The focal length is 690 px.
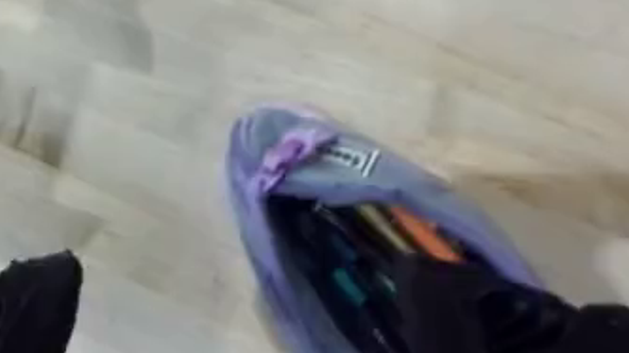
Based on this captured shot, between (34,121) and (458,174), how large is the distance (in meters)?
0.274

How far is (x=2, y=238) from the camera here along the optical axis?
0.447 metres

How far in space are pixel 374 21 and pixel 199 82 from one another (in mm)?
113

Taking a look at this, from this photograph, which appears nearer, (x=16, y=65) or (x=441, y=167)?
(x=441, y=167)

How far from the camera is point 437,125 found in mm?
411

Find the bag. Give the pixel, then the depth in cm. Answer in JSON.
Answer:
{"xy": [282, 214], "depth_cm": 34.4}

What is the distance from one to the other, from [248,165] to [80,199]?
160mm

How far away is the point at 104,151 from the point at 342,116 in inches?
6.12

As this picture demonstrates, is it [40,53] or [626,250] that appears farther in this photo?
[40,53]

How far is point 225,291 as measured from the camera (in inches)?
16.60

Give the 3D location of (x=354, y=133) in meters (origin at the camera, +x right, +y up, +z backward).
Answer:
(0.023, 0.025, -0.418)

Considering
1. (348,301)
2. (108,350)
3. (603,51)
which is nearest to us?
(348,301)

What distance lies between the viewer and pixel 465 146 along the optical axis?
408mm

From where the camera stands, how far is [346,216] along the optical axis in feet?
1.227

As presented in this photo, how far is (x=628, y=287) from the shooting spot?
0.390 metres

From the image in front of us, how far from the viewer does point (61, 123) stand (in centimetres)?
44.7

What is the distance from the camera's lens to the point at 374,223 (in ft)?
1.230

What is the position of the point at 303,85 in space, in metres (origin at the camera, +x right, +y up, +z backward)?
(-0.008, 0.055, -0.425)
